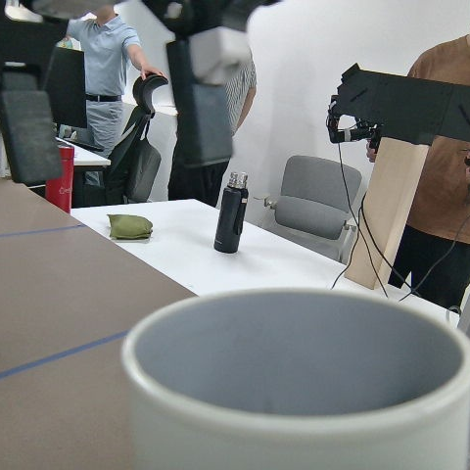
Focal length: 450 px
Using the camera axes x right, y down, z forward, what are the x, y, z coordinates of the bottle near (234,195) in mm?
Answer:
-37, -103, 1223
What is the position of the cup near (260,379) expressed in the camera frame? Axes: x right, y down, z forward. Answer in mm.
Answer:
4, 49, 153
